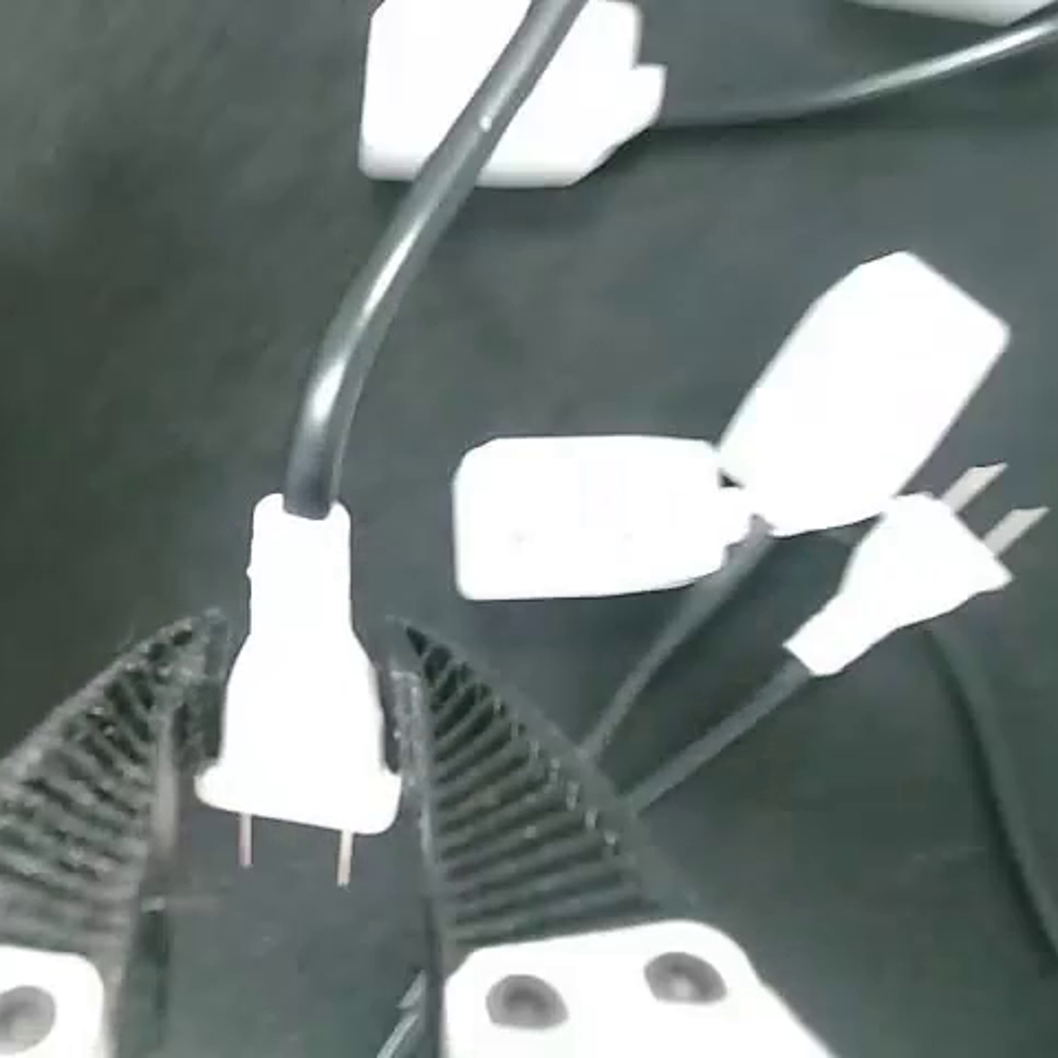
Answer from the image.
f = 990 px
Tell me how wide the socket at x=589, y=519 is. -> 3.1 centimetres
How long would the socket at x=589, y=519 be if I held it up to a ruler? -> 5.6 centimetres
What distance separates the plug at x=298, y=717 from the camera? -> 12.0 centimetres
